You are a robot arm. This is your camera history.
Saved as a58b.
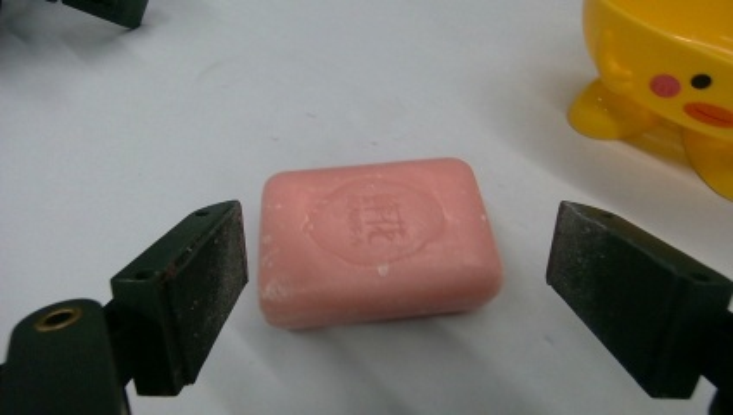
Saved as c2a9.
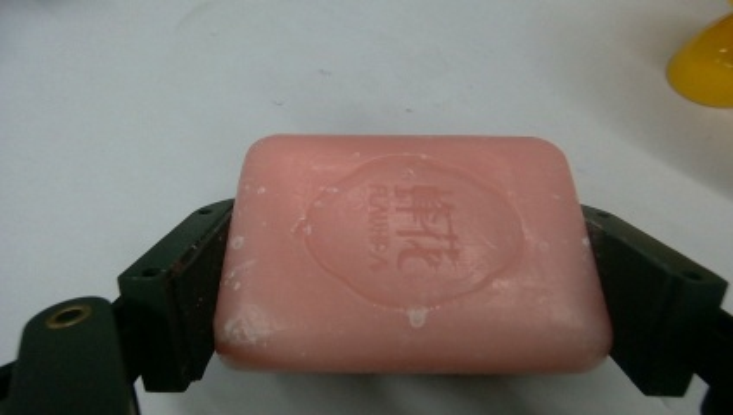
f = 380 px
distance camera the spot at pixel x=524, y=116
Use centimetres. The spot at pixel x=524, y=116 lies at roughly 13.0 cm from the camera.
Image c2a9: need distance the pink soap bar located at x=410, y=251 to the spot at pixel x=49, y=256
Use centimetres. The spot at pixel x=49, y=256 lies at a distance from the pink soap bar located at x=410, y=251 of about 11.2 cm.
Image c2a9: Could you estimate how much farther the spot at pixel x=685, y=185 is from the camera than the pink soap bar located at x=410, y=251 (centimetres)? The spot at pixel x=685, y=185 is more remote from the camera than the pink soap bar located at x=410, y=251 by 4.6 cm.
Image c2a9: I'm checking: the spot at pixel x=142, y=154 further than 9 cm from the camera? yes
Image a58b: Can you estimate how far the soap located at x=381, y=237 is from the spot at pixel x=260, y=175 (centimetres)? Between the spot at pixel x=260, y=175 and the soap located at x=381, y=237, the distance is 7.6 cm.
